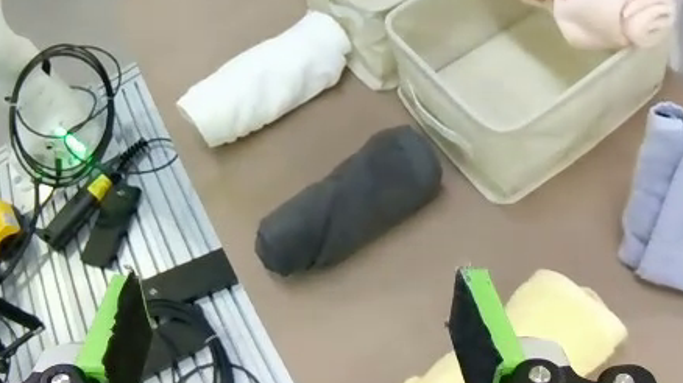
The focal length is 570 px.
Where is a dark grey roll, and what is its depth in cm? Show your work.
Location: (392, 175)
Opposite edges: (268, 268), (431, 146)
Apparent span = sqrt((431 - 268)^2 + (268 - 146)^2) = 204 px
Actual span: about 21.3 cm
Depth = focal length * actual span / apparent span = 570 * 21.3 / 204 = 59.5 cm
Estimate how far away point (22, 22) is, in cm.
296.2
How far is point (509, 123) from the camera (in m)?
0.649
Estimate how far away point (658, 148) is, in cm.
40.6
